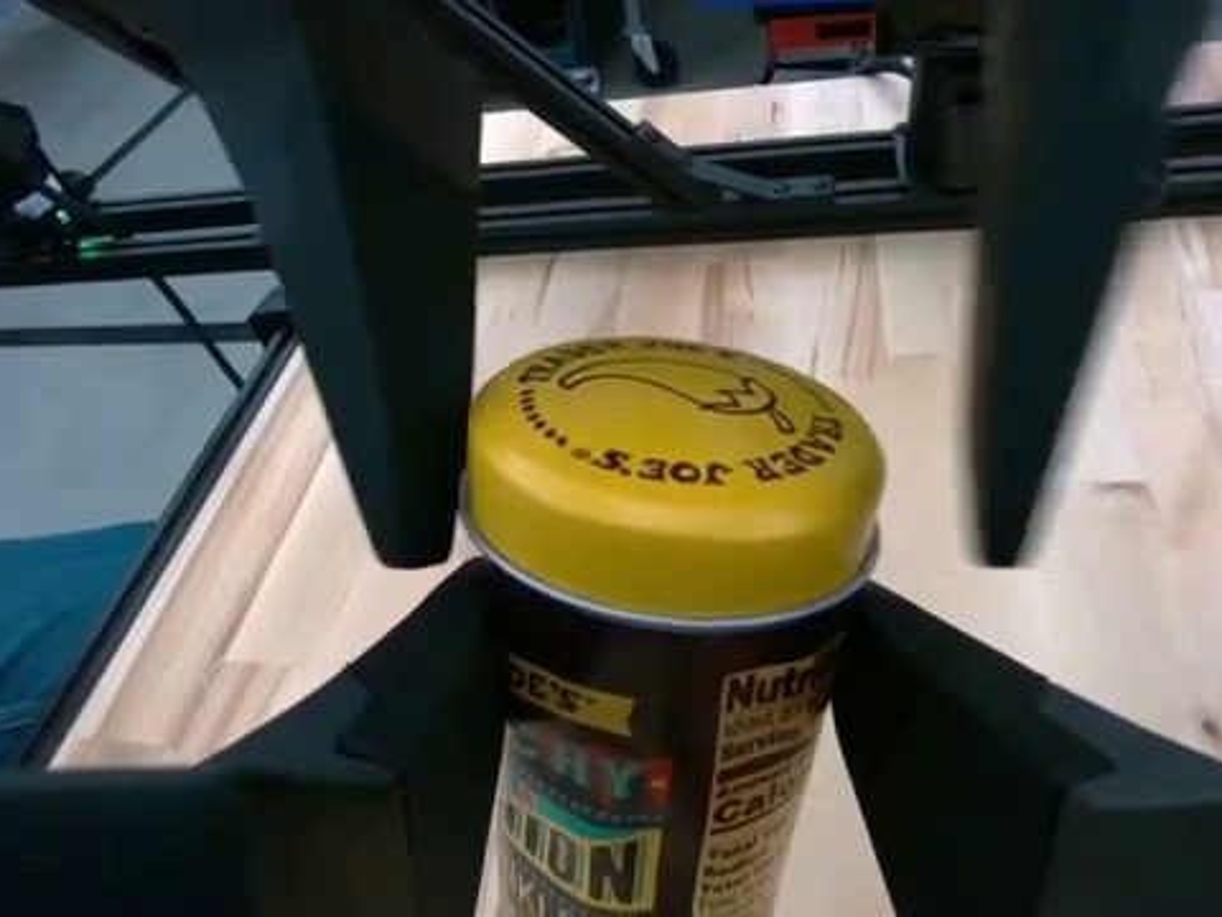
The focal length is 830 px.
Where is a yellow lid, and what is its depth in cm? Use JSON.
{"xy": [678, 469], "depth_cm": 8.0}
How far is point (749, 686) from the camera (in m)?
0.084
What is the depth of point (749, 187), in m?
0.450
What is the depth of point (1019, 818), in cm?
6.4
